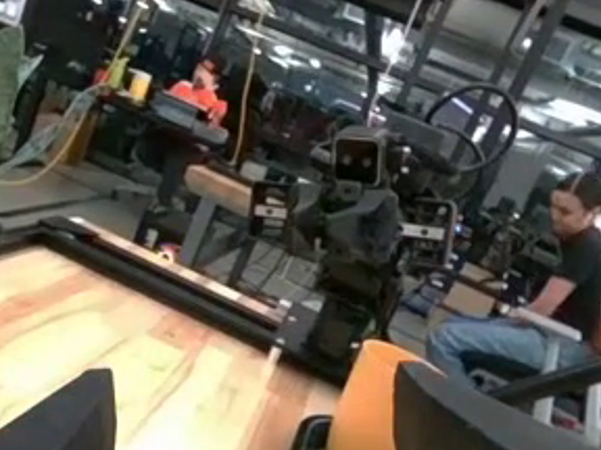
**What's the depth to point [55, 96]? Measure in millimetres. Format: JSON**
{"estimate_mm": 4374}

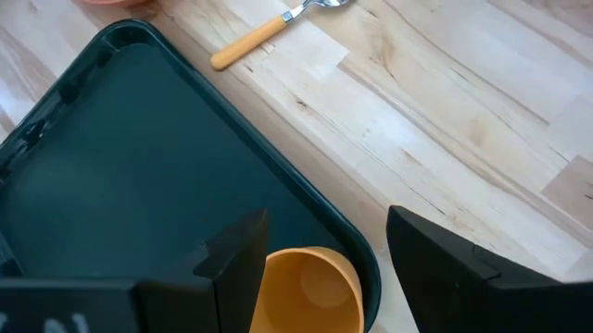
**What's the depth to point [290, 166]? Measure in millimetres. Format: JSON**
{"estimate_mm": 290}

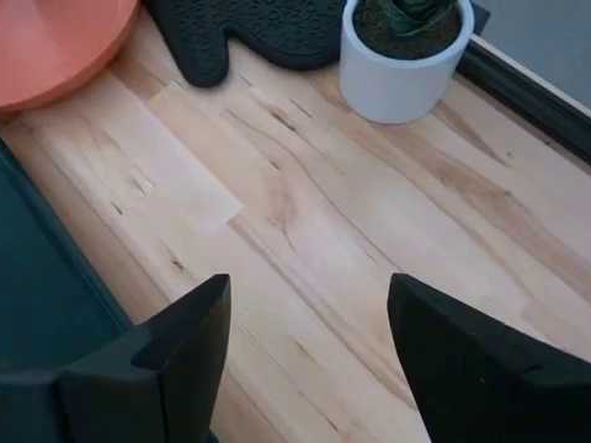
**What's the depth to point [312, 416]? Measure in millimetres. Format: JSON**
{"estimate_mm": 285}

